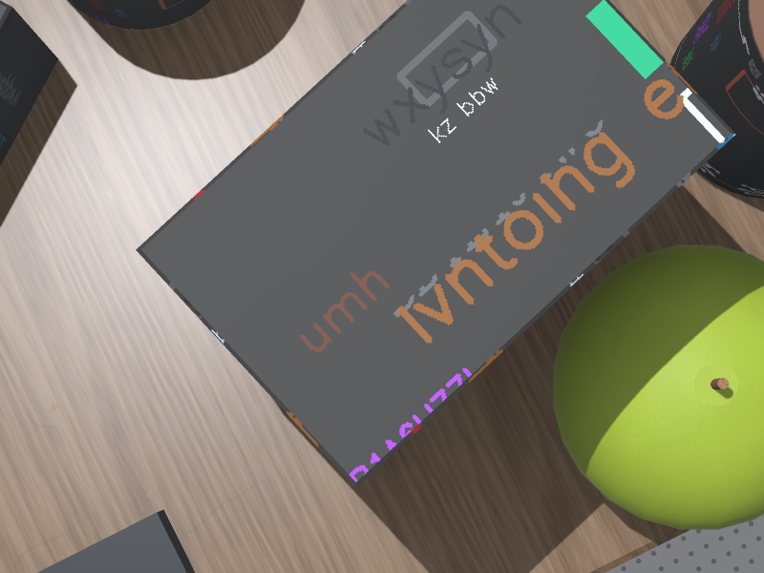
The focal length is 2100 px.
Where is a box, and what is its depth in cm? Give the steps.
Location: (431, 208)
Opposite edges: (246, 368), (624, 17)
Apparent size = √((624 − 246)² + (368 − 17)²) = 516 px
Real size ≈ 9.7 cm
Depth = focal length × real size / apparent size = 2100 × 9.7 / 516 = 39.5 cm
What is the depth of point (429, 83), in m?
0.39
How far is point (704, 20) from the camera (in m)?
0.49
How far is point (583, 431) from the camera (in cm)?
49.8
